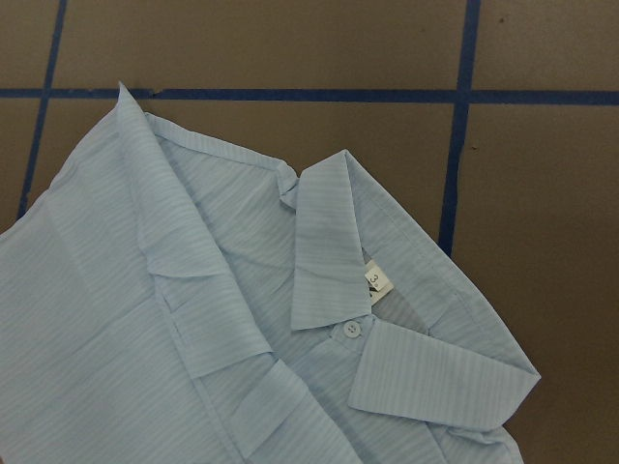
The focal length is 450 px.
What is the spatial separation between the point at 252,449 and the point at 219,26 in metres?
0.34

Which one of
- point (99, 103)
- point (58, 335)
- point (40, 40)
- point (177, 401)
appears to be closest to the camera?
point (177, 401)

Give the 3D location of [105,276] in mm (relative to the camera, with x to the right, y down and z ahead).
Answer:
(-173, 39, 379)

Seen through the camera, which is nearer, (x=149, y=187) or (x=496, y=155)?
(x=496, y=155)

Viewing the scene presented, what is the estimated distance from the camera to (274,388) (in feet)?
1.06

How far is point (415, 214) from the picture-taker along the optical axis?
31.8 centimetres

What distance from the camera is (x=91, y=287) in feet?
1.25

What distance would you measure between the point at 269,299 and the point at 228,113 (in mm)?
157

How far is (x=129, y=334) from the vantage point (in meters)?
0.36

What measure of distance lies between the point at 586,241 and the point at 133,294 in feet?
1.10

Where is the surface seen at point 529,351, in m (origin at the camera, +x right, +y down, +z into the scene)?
(0.140, 0.078, 0.287)

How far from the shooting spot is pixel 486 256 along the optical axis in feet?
0.99

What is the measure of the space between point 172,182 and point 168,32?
0.466ft

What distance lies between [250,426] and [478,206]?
22.6 cm

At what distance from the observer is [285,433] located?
31.6 cm

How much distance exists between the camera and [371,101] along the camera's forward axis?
0.34 m

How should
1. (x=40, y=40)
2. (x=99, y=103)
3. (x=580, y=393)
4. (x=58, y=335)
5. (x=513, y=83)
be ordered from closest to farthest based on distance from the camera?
(x=580, y=393)
(x=513, y=83)
(x=58, y=335)
(x=99, y=103)
(x=40, y=40)

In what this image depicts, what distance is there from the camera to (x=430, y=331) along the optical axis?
0.30 m

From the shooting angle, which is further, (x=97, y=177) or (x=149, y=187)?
(x=97, y=177)

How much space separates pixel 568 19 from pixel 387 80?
127mm

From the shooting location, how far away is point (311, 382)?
0.32m

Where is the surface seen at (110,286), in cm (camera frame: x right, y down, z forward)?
(-16.8, 4.7, 37.6)

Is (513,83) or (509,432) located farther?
(513,83)
